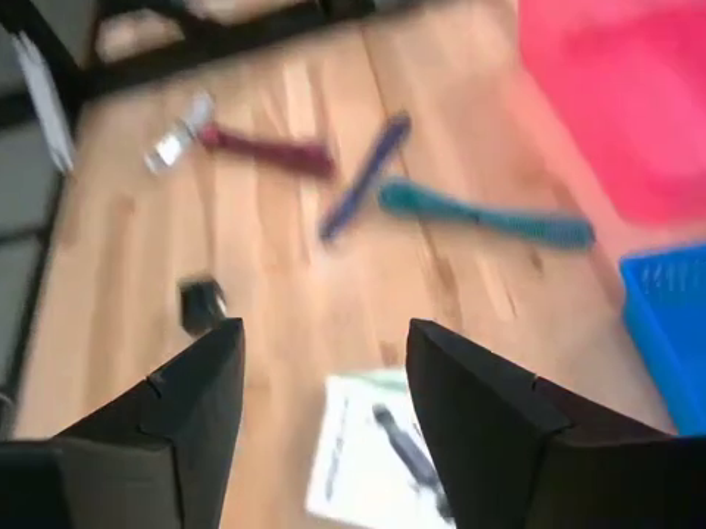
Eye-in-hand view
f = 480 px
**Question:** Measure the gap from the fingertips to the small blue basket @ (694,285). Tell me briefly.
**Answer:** approx 31.2 cm

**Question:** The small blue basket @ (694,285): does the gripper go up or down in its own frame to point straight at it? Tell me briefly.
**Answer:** Move down.

